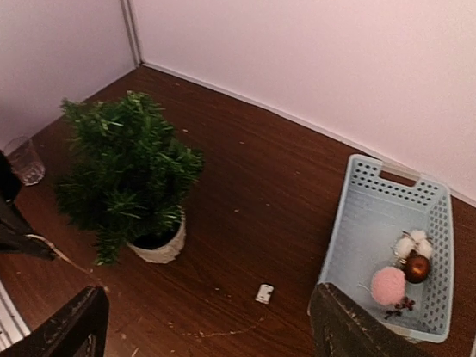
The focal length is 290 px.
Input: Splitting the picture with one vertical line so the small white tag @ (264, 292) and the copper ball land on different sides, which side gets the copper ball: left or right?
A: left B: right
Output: B
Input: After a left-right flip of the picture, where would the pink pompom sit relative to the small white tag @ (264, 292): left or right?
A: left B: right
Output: A
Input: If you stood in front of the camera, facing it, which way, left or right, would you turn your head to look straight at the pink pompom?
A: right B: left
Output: B
